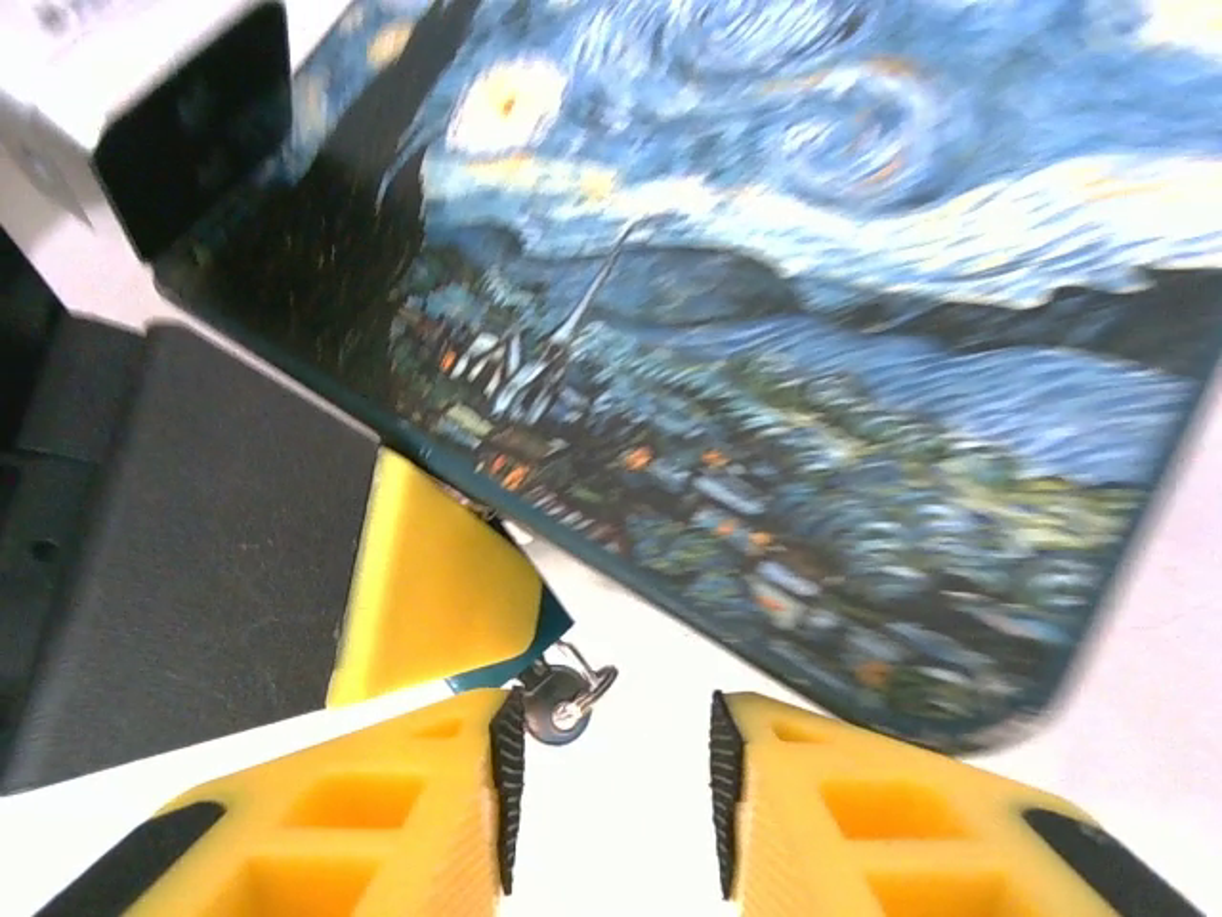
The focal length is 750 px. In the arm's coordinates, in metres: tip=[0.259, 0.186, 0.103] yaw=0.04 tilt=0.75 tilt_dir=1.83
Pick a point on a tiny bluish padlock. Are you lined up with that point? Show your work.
Tiny bluish padlock: at (541, 635)
Spot straight below the gripper: (694, 695)
Error right in the image ≈ -0.020 m
Error up in the image ≈ 0.013 m
Image right, in the arm's axes = (cos(yaw), sin(yaw)) = (cos(0.04), sin(0.04)) = (0.999, 0.040)
Image up, in the arm's axes = (-sin(yaw), cos(yaw)) = (-0.040, 0.999)
Move = error right × image right + error up × image up = -0.020 × (0.999, 0.040) + 0.013 × (-0.040, 0.999) = (-0.021, 0.012) m
Goal = tip + move = (0.259, 0.186) + (-0.021, 0.012) = (0.238, 0.198) m
Length of the move = √((-0.021)² + 0.012²) = 0.024 m
Lined up (within 0.02 m)? 0.024 ≥ 0.02, so no
